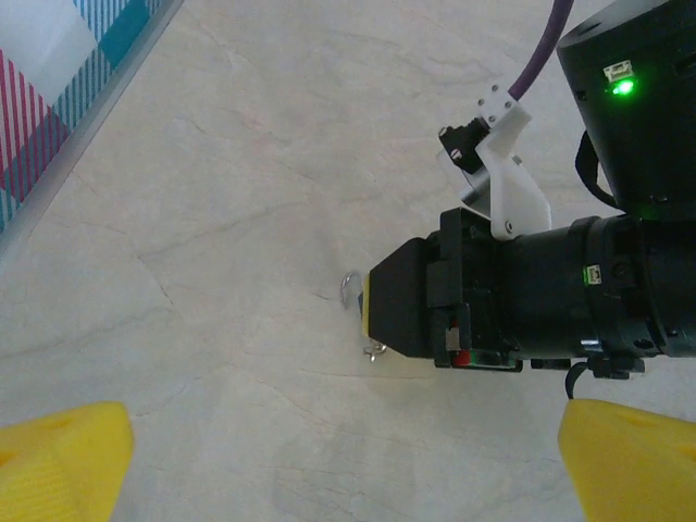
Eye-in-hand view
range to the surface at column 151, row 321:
30.3cm
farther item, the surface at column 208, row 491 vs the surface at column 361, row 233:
the surface at column 361, row 233
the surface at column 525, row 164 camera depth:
35.3cm
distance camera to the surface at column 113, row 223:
33.4cm
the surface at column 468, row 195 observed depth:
21.8cm
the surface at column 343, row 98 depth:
38.2cm
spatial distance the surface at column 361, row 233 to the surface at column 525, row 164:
15.2cm
